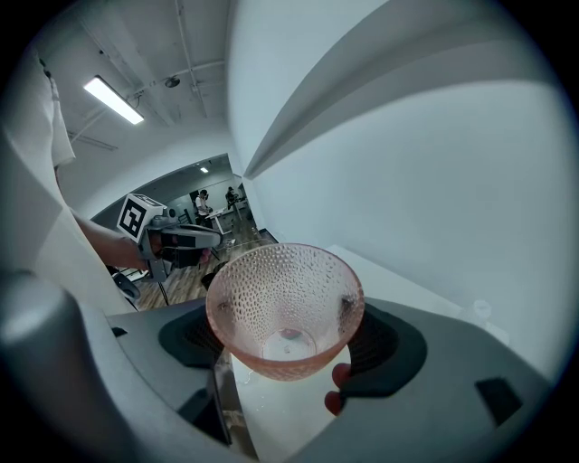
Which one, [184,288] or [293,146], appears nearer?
[293,146]

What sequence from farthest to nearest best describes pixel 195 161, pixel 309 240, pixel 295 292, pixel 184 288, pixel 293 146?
pixel 195 161, pixel 184 288, pixel 309 240, pixel 293 146, pixel 295 292

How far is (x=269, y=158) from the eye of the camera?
1.42m

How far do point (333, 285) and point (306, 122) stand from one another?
2.783ft

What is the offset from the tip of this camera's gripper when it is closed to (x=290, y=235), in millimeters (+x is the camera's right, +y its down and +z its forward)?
(66, 14, 1574)

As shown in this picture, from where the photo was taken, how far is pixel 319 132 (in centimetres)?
58.5

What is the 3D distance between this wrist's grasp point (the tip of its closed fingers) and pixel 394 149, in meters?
0.49

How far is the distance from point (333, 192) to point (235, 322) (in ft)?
2.32

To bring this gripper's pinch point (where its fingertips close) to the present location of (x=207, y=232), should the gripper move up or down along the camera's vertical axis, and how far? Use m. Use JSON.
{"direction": "up", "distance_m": 0.048}

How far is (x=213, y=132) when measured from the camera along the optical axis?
8.802ft

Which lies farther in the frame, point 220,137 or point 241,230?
point 241,230

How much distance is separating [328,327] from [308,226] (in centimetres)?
103.8

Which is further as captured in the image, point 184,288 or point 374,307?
point 184,288

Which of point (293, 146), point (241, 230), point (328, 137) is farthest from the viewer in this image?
point (241, 230)

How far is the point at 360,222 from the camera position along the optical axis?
570 mm

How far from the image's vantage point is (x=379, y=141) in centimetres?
35.0

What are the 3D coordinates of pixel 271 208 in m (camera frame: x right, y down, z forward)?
(-0.225, -0.345, 2.154)

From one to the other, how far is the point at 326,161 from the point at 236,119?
5.775 feet

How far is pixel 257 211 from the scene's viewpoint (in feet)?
11.58

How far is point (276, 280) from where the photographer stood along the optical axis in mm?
96

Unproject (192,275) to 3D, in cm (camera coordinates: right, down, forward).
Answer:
(-186.3, 90.1, 235.3)

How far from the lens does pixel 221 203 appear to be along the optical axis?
5096 millimetres

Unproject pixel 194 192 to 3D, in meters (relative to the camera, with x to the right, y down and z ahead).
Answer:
(-3.329, -1.392, 4.402)

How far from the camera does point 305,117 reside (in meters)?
0.62

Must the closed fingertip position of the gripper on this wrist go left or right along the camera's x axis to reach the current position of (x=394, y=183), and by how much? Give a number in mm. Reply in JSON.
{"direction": "right", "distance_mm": 358}

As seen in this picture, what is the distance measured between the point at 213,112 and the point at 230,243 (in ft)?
10.97

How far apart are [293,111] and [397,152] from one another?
0.54 m
